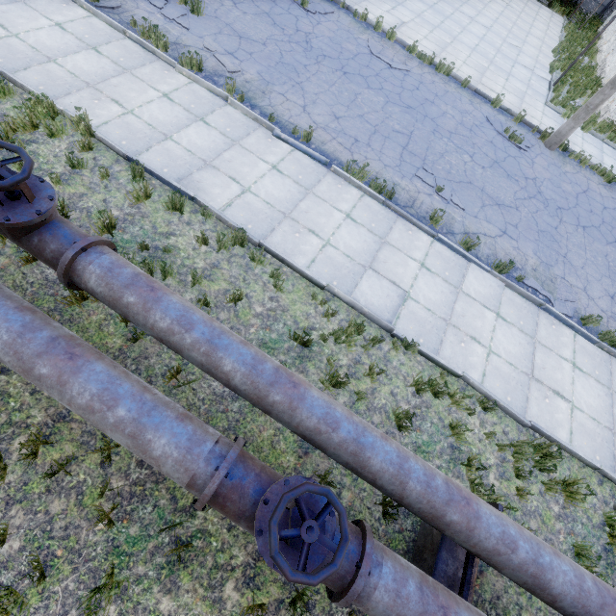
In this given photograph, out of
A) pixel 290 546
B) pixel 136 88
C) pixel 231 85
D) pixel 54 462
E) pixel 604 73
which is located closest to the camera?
pixel 290 546

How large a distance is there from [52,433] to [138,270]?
225 centimetres

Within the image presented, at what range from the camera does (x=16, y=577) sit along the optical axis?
316cm

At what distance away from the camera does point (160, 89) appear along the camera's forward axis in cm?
708

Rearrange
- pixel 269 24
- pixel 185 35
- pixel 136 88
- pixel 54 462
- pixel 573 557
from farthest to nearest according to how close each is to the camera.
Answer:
1. pixel 269 24
2. pixel 185 35
3. pixel 136 88
4. pixel 573 557
5. pixel 54 462

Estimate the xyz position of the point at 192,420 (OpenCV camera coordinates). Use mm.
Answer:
(-1194, 1164, 3197)

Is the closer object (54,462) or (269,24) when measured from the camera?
(54,462)

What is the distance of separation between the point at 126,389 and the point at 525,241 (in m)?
9.80

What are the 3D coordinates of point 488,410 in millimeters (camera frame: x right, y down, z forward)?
(3230, 1834, 5512)

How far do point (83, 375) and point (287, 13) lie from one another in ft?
43.5

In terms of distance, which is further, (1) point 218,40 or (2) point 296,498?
(1) point 218,40

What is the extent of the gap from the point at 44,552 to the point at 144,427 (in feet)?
6.43

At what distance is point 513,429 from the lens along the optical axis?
5.62m

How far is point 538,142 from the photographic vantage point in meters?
11.6

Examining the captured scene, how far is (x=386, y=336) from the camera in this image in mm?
5762

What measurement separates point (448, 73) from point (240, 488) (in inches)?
602

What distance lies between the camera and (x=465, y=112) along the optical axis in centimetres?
1104

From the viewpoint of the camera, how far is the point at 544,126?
12.5 metres

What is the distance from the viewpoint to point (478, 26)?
16.1m

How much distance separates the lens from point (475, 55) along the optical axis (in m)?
14.0

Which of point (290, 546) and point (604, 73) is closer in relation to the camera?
point (290, 546)

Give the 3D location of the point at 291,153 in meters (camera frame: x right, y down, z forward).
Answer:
(-0.40, -3.69, 7.35)

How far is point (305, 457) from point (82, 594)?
9.05 ft
